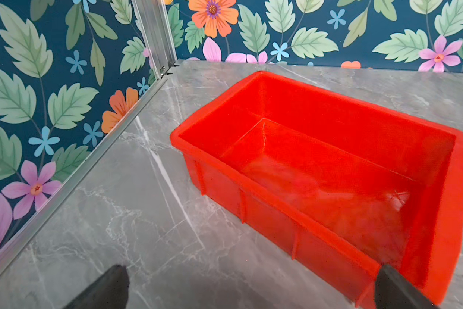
How far are you from the shallow bright red plastic bin at (342, 176)? Measure from the fingertips. 16.4 centimeters
